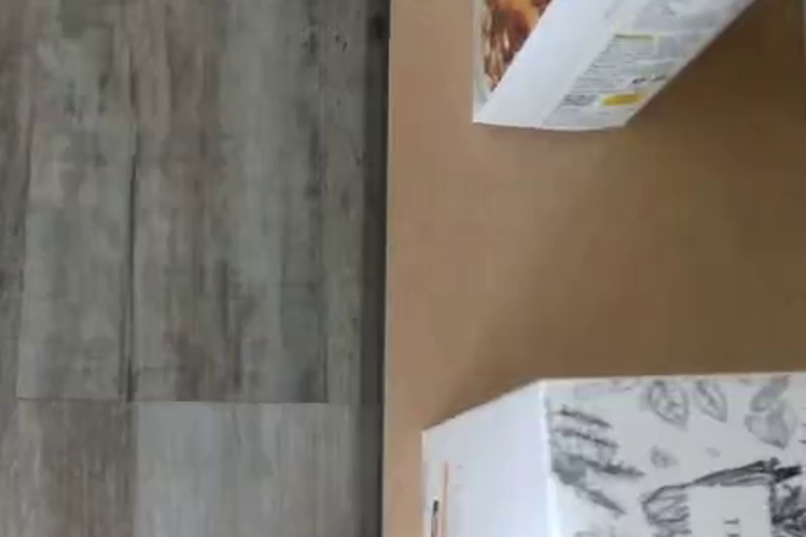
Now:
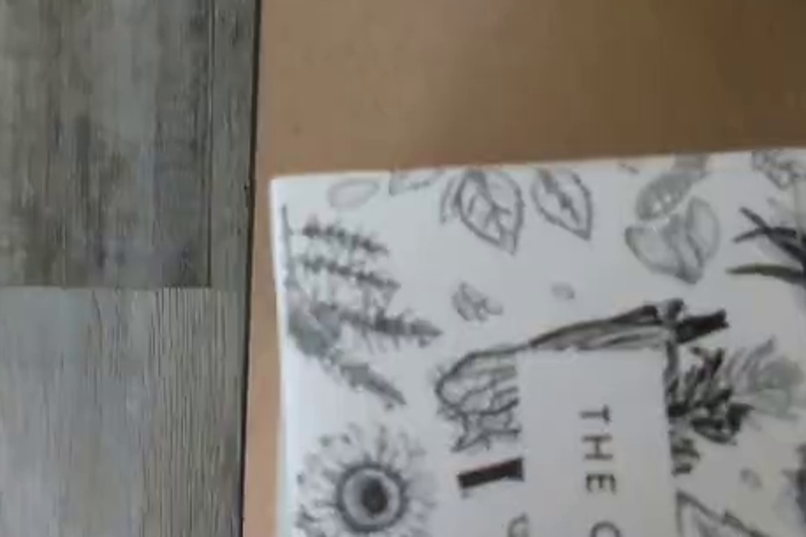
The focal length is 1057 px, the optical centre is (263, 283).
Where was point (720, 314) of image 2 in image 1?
[798, 466]
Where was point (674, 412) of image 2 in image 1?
[775, 521]
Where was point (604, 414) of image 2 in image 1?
[736, 522]
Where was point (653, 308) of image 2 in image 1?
[762, 463]
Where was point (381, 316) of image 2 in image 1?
[609, 463]
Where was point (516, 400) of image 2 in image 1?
[688, 514]
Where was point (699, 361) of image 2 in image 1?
[787, 492]
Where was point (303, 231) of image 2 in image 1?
[559, 412]
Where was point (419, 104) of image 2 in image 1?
[512, 269]
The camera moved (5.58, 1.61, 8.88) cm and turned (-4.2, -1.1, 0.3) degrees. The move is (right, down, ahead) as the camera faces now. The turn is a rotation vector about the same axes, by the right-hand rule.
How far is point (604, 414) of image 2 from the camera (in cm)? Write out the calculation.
In image 1: (736, 522)
Lens distortion: small
Corrected for the turn = (736, 522) rotated by (4.2, 1.1, -0.3) degrees = (755, 441)
Disparity in x = 755 - 604 = 151 px
Pixels from centre = 755 - 263 = 492 px
Depth = (focal length * move right - pixels from centre * move ahead) / disparity = (1057 * 5.58 - 492 * 8.88) / 151 = (5898.06 - 4368.96) / 151 = 1529.1 / 151 = 10.1 cm
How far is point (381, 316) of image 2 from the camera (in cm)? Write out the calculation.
In image 1: (609, 463)
Lens distortion: small
Corrected for the turn = (609, 463) rotated by (4.2, 1.1, -0.3) degrees = (629, 383)
Disparity in x = 629 - 381 = 248 px
Pixels from centre = 629 - 263 = 366 px
Depth = (focal length * move right - pixels from centre * move ahead) / disparity = (1057 * 5.58 - 366 * 8.88) / 248 = (5898.06 - 3250.08) / 248 = 2647.98 / 248 = 10.7 cm
